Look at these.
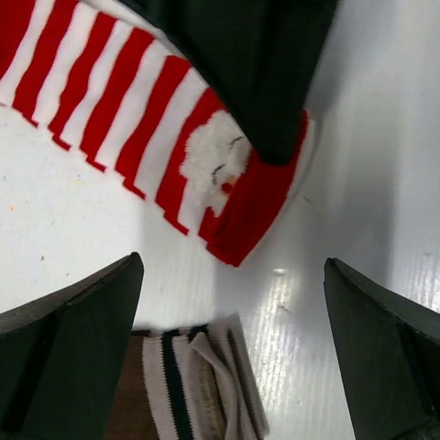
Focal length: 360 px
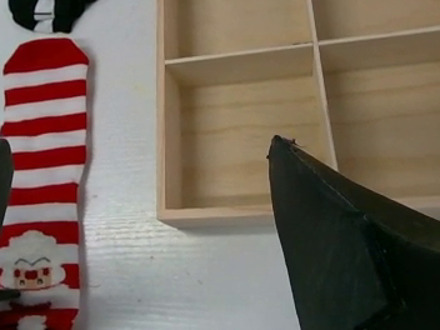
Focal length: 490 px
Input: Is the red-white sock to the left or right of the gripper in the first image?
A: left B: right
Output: A
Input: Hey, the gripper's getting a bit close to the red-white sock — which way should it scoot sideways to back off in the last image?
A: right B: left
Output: A
